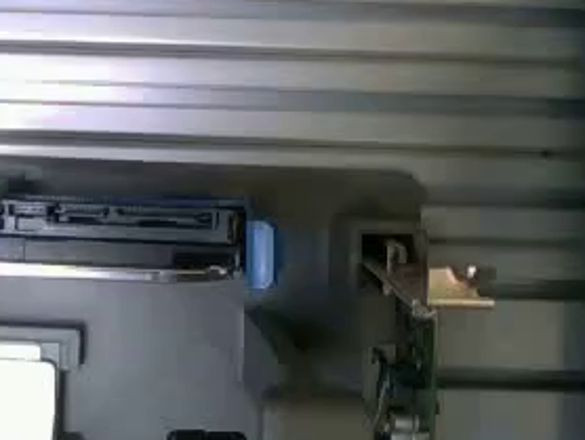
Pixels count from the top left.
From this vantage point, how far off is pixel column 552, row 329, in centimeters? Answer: Maybe 39.4 cm.
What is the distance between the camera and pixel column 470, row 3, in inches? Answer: About 14.9 in.
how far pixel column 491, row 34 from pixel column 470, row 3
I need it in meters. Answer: It comes to 0.017 m.
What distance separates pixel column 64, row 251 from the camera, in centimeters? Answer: About 20.3 cm from the camera.
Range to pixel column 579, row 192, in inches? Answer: Around 15.5 in.
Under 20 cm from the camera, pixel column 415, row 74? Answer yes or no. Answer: no
